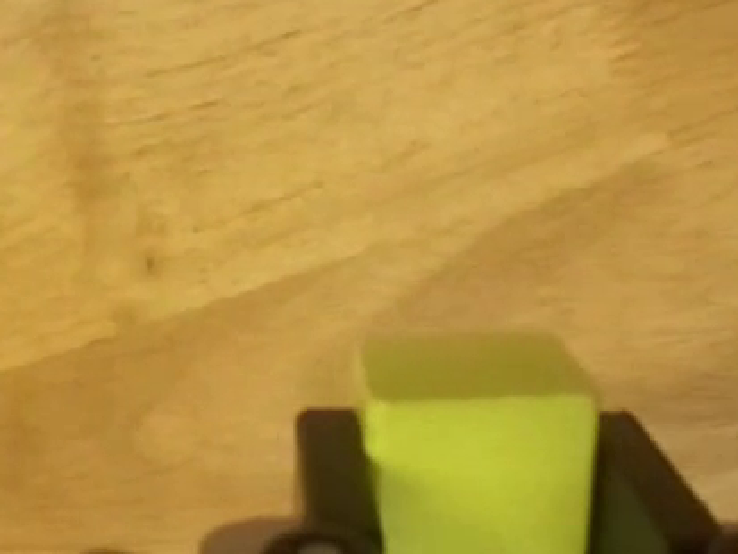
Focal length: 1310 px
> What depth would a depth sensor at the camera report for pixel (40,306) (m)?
0.318 meters
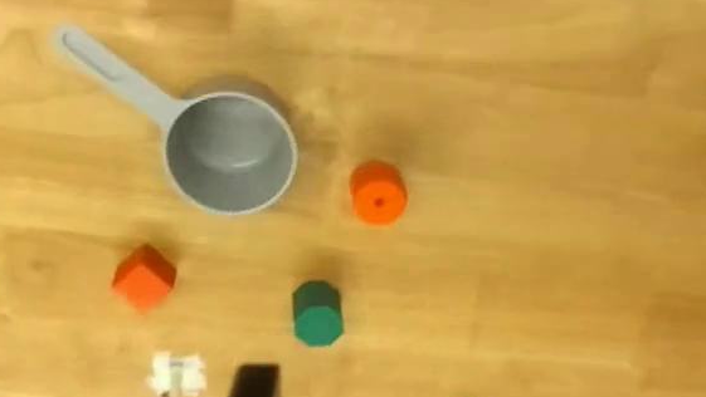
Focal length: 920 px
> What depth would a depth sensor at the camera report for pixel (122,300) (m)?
0.707 meters
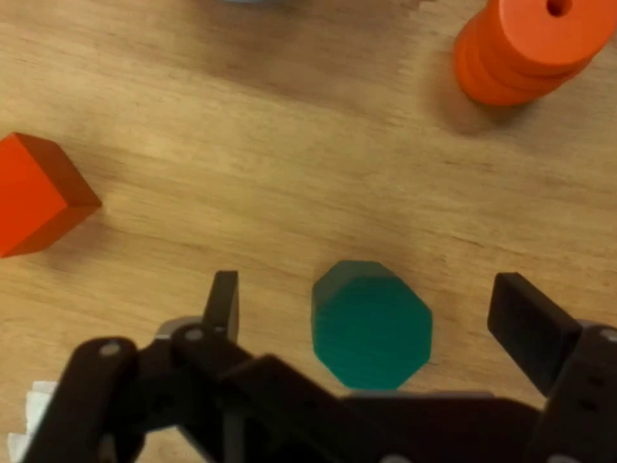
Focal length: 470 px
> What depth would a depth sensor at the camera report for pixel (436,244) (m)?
0.189 meters
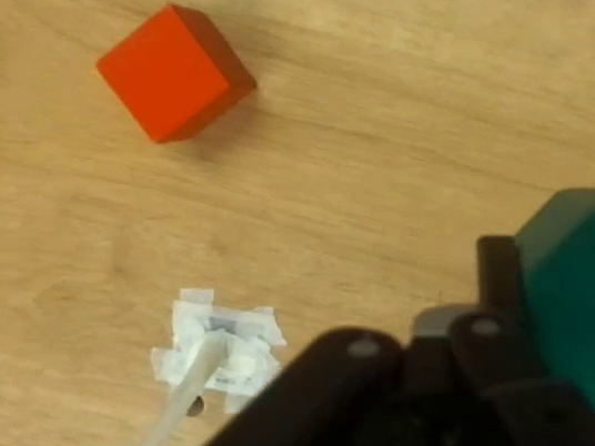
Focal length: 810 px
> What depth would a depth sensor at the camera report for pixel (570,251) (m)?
0.137 meters
